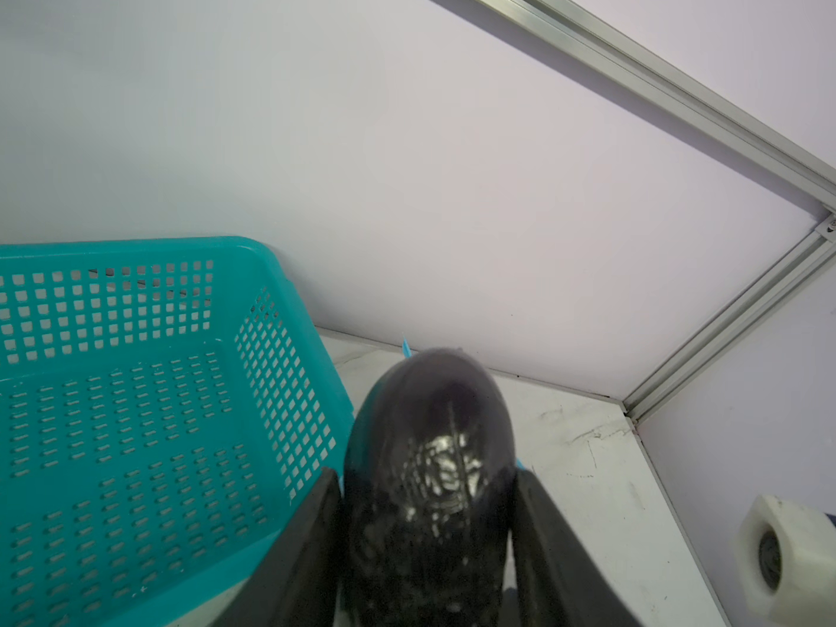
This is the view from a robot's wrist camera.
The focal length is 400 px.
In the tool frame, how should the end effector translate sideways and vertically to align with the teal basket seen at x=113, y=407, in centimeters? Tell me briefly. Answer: Move 26.8 cm left and 16.3 cm down.
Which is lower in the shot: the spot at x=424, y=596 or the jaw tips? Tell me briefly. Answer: In the shot, the spot at x=424, y=596 appears lower than the jaw tips.
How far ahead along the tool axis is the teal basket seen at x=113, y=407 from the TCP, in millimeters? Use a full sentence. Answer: Moving straight along its axis, the tool tip reaches the level of the teal basket seen at x=113, y=407 after 195 mm.
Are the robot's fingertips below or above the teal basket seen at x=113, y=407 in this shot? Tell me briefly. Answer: The robot's fingertips appear below the teal basket seen at x=113, y=407 in the shot.
